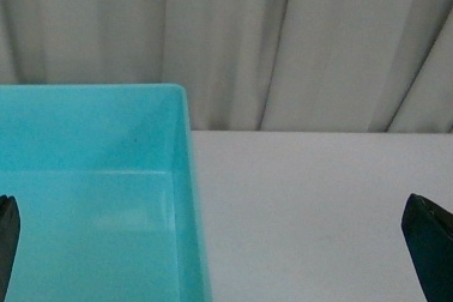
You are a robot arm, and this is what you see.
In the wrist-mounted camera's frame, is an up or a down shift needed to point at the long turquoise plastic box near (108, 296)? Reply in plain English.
Go down.
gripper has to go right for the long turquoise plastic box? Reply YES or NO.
NO
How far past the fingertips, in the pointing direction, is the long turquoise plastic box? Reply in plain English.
0.166 m ahead.
